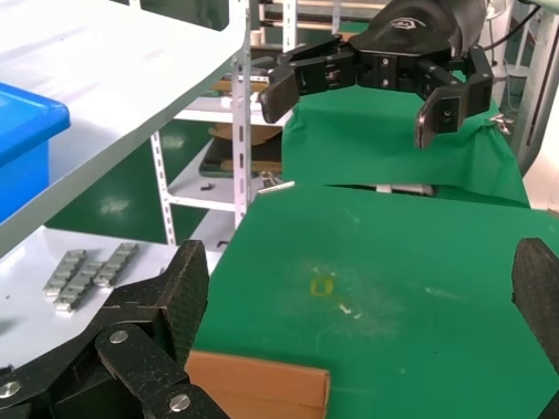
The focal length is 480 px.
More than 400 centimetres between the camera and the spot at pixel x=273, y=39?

Nope.

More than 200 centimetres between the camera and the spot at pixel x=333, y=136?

Nope.

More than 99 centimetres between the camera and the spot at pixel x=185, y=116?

Yep.

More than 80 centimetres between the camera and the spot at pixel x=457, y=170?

Yep.

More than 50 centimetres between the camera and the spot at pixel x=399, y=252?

Yep.

